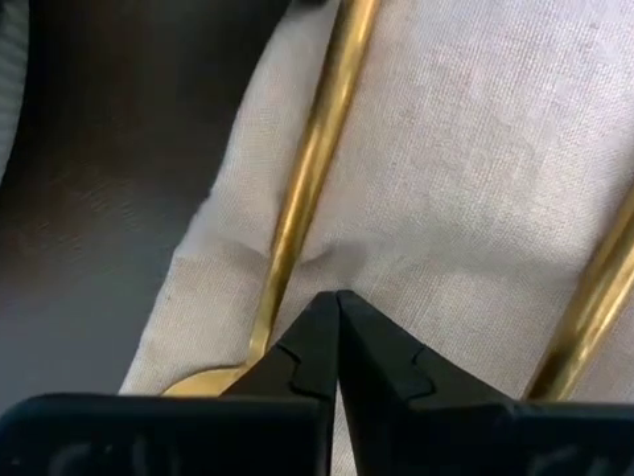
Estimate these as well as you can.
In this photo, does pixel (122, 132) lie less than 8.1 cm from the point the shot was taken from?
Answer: no
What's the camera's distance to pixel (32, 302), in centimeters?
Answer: 12.2 cm
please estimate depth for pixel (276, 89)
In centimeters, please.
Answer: 9.3 cm
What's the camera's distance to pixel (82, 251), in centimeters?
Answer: 11.6 cm
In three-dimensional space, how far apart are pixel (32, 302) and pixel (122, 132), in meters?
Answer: 0.059 m
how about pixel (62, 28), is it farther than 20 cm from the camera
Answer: no
